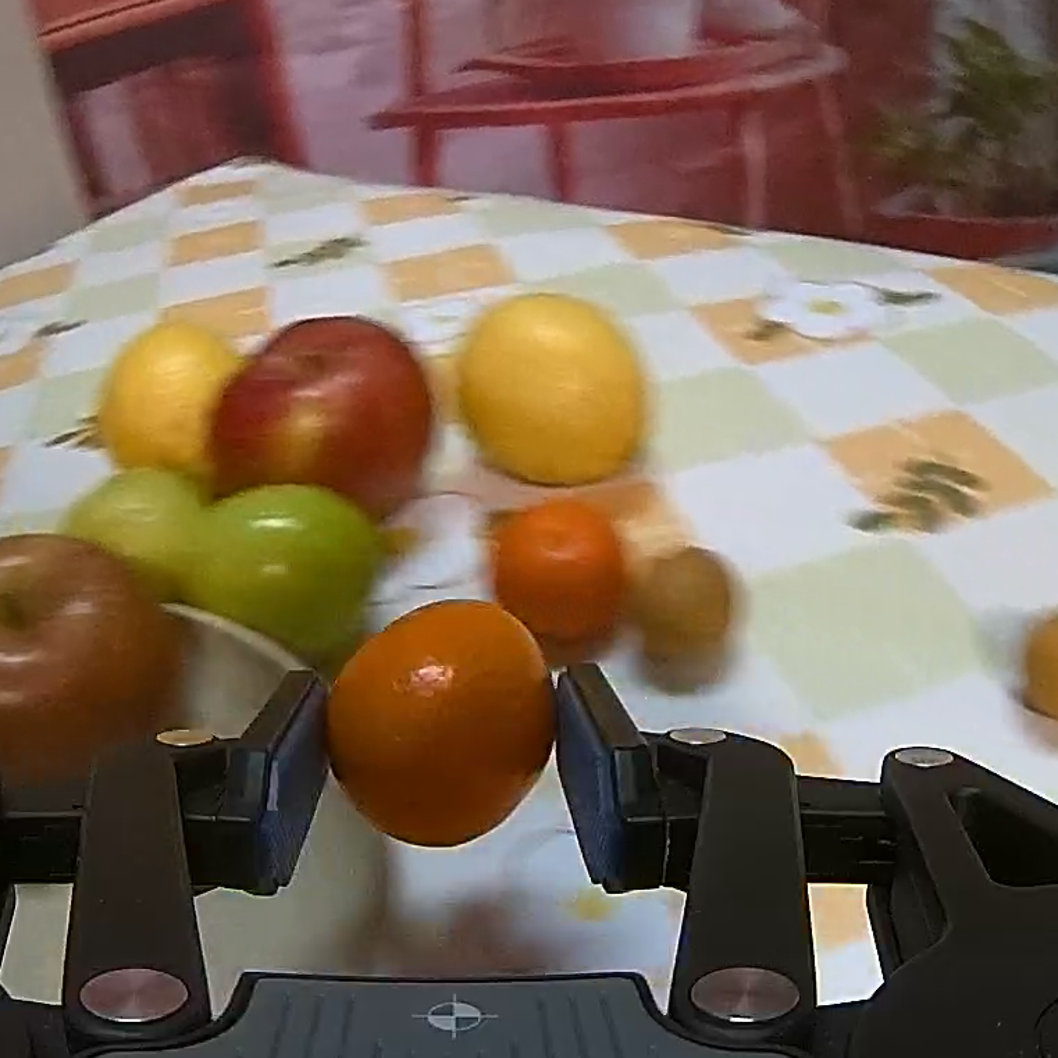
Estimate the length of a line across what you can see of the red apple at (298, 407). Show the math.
Real size ~ 6.0 cm
Endpoints: (221, 395), (432, 428)
Apparent size = sqrt((432 - 221)**2 + (428 - 395)**2) = 214 px
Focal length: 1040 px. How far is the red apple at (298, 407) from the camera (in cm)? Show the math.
Distance = focal length * real size / apparent size = 1040 * 6.0 / 214 = 29.2 cm
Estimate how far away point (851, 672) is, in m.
0.23
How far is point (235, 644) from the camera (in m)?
0.23
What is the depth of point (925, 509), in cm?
27.6
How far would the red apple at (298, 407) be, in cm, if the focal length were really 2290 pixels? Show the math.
Distance = focal length * real size / apparent size = 2290 * 6.0 / 214 = 64.2 cm
